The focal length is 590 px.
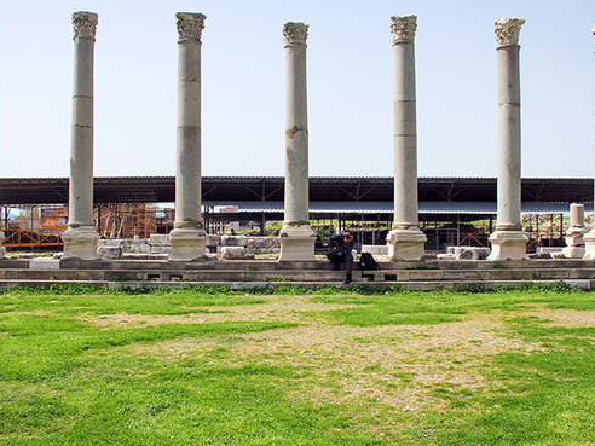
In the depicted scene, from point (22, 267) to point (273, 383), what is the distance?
1343cm

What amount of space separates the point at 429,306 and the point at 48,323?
26.3 ft

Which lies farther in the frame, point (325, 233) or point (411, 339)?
point (325, 233)

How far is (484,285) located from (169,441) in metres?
13.1

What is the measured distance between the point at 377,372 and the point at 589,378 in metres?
2.53

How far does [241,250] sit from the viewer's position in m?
28.6

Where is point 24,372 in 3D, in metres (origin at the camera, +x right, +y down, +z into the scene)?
(-3.33, 1.83, 7.16)

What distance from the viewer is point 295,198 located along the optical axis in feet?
59.2

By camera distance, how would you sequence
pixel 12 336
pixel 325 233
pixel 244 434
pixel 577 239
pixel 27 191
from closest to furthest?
pixel 244 434
pixel 12 336
pixel 577 239
pixel 27 191
pixel 325 233

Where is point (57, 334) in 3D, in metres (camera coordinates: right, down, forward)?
(-3.96, 1.83, 9.68)

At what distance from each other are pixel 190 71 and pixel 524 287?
11.6 metres

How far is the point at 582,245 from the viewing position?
25.9m

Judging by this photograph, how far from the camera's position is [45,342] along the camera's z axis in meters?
8.89

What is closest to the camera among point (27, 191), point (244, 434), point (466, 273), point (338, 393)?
point (244, 434)

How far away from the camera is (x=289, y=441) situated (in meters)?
5.25

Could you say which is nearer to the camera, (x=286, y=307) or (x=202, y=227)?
(x=286, y=307)

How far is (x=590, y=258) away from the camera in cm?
1934

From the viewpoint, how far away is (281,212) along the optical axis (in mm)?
42328

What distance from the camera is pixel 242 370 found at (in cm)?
753

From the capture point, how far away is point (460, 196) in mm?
45393

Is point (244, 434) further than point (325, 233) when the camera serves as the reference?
No

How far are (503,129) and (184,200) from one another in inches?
408

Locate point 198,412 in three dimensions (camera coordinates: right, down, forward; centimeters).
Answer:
(-99, 190, 590)
